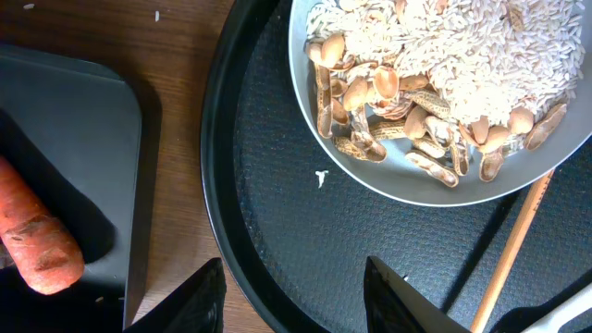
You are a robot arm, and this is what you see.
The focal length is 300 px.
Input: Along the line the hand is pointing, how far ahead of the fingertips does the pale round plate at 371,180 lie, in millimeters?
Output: 93 millimeters
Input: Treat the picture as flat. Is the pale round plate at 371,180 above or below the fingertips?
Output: Above
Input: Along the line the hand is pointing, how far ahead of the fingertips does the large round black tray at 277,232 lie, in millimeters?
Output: 99 millimeters
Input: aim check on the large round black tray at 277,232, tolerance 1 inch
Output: Nope
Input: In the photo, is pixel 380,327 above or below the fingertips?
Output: Below
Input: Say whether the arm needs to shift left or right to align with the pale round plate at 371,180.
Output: Right
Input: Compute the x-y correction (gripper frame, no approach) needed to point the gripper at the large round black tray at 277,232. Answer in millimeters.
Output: Left: 12 millimeters; down: 62 millimeters
